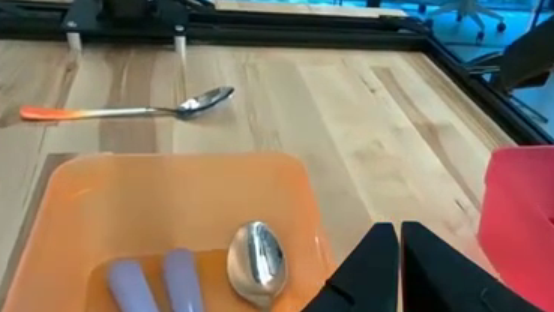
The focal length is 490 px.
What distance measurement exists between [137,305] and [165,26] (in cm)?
37.9

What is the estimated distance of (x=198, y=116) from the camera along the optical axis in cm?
45.2

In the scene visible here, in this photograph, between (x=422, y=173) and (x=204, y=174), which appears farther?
(x=422, y=173)

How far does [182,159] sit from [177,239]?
54 mm

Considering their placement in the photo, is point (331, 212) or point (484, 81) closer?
point (331, 212)

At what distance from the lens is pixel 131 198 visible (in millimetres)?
286

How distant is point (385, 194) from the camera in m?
0.371

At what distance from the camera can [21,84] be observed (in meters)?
0.477

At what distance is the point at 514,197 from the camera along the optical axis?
0.272 metres

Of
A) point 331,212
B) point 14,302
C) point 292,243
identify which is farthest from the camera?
point 331,212

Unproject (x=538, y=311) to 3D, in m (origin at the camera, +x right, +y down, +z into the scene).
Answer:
(0.035, 0.021, 0.061)

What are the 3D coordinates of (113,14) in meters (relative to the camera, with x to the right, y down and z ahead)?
(-0.175, -0.154, 0.564)

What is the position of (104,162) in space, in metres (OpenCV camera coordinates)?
(-0.089, 0.004, 0.271)

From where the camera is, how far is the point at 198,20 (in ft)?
2.041

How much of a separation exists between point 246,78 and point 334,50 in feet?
0.477

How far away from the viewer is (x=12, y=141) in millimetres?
400

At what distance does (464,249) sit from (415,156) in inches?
4.61

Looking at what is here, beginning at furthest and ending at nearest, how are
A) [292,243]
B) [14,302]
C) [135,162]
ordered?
[292,243], [135,162], [14,302]

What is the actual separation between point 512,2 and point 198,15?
3.561m

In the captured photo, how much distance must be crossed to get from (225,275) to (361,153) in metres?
0.178

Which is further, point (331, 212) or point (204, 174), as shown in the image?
point (331, 212)

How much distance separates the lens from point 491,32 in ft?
11.493

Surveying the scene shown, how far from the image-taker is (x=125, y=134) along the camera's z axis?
1.377 feet
